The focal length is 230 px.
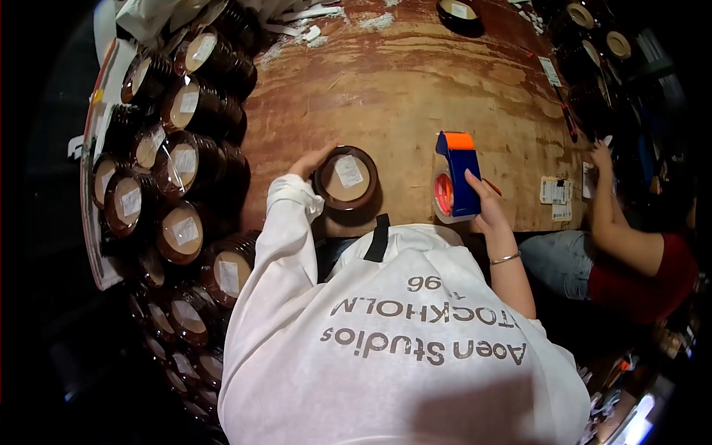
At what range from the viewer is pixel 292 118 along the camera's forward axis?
556 mm

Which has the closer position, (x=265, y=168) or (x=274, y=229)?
(x=274, y=229)

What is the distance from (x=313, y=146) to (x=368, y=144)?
0.485ft

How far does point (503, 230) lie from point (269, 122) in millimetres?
630

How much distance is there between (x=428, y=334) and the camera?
0.632 ft

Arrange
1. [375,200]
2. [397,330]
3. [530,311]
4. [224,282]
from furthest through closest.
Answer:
[375,200], [224,282], [530,311], [397,330]

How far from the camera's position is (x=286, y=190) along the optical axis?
358 millimetres

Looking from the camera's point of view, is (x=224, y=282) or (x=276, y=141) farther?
(x=276, y=141)

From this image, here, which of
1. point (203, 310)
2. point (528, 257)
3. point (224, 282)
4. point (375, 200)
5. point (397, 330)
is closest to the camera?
point (397, 330)

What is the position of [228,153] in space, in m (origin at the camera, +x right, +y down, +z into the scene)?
(-0.330, -0.170, 0.451)

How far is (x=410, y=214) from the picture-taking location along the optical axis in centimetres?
58.3

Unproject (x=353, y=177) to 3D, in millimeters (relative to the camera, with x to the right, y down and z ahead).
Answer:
(-32, -111, 529)

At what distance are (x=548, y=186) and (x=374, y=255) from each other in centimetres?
61.0

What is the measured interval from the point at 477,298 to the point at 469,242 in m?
0.37

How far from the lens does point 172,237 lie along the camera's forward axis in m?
0.38

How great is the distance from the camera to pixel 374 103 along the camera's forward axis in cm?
54.7

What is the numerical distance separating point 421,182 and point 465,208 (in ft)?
0.78

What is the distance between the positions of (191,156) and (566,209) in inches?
42.85

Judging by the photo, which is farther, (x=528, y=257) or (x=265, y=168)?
(x=528, y=257)

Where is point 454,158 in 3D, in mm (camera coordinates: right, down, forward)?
(144, -109, 348)

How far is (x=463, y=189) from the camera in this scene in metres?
0.35

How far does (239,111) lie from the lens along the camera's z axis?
49.4 centimetres

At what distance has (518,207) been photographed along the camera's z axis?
572 millimetres
